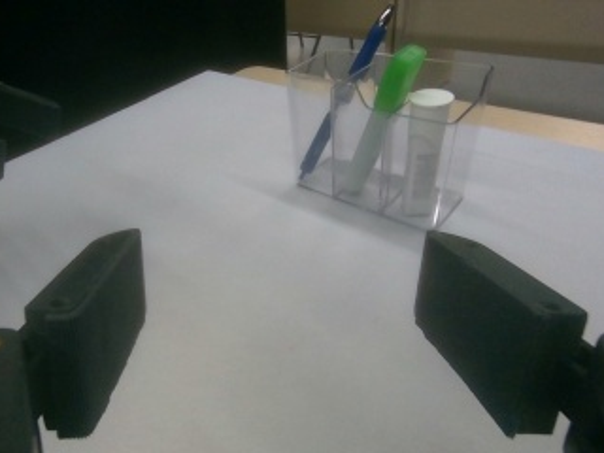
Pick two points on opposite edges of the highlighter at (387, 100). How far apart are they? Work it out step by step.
Physical span ≈ 11.4 cm
Opposite edges: (345, 191), (413, 46)
Span in the image = √((413 - 345)² + (191 - 46)²) = 160 px
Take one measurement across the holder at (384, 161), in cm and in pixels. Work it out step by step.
Physical span ≈ 12.9 cm
Opposite edges: (292, 129), (473, 148)
Span in the image = √((473 - 292)² + (148 - 129)²) = 182 px
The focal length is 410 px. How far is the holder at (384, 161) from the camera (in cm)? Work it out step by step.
Depth = focal length × physical span / span in the image = 410 × 12.9 / 182 = 29.1 cm
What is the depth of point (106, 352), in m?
0.075
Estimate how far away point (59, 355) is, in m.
0.064
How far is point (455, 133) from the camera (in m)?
0.245
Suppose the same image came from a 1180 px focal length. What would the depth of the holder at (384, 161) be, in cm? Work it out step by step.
Depth = focal length × physical span / span in the image = 1180 × 12.9 / 182 = 83.6 cm
